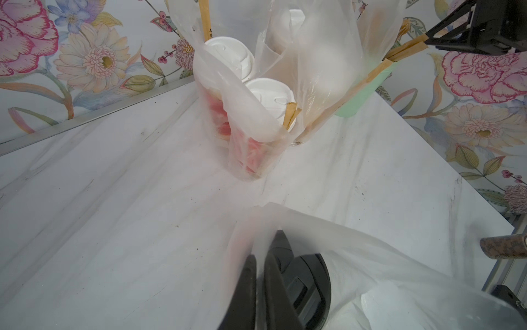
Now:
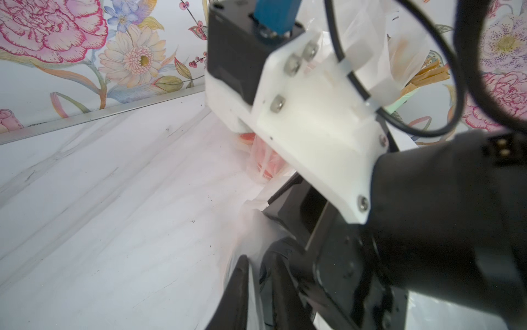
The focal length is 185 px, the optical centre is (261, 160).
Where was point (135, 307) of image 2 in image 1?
[125, 319]
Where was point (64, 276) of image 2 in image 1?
[48, 298]
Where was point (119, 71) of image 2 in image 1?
[81, 77]
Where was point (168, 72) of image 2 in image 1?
[136, 71]
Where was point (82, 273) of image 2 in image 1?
[67, 292]
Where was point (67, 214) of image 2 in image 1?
[44, 234]
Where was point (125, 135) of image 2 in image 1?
[98, 145]
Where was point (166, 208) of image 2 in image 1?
[148, 215]
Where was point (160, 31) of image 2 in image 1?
[119, 28]
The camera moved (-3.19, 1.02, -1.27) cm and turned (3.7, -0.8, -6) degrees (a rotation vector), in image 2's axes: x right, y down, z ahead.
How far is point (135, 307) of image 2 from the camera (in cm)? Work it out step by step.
In image 1: (125, 319)
Lens distortion: small, but non-square pixels can throw off triangulation
Estimated depth ≈ 27.3 cm
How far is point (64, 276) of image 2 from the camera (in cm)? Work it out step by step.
In image 1: (48, 298)
Lens distortion: small, but non-square pixels can throw off triangulation
Estimated depth ≈ 27.4 cm
